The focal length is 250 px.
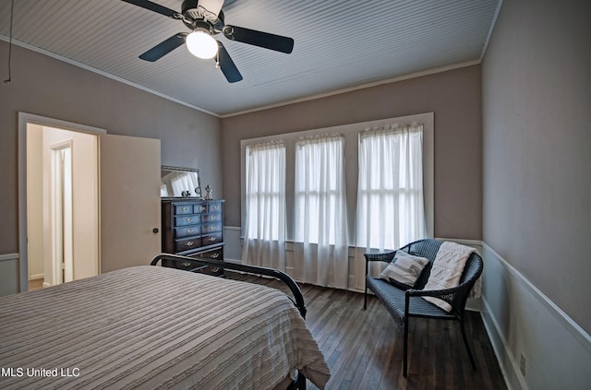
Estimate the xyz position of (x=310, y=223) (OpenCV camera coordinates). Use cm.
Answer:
(23, 44, 390)

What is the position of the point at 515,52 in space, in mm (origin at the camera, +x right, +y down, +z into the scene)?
(1505, -978, 1741)

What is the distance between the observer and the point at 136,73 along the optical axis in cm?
322

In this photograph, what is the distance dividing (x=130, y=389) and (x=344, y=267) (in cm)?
310

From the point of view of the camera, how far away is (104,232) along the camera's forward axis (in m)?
3.04

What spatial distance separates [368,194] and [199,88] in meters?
2.85

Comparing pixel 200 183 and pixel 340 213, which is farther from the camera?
pixel 200 183

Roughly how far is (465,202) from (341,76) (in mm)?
2189

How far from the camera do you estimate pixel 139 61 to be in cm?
294

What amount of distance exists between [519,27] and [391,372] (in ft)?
8.44

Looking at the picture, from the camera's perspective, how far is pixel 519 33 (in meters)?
1.67

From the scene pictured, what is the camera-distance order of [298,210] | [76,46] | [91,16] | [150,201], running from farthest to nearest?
[298,210]
[150,201]
[76,46]
[91,16]

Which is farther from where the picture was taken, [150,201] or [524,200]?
[150,201]

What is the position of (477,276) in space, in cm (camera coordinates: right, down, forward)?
(144, 64, 201)

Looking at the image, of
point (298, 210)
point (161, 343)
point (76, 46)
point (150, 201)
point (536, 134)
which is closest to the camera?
point (161, 343)

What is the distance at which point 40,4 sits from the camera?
81.4 inches

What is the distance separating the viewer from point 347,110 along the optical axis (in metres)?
3.72

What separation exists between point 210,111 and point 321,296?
367 cm

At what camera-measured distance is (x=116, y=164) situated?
10.3 feet

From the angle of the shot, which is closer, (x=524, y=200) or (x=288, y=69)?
(x=524, y=200)

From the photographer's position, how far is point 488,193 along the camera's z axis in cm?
258

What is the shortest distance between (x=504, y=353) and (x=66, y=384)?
2.62 m

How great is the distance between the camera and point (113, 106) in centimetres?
328
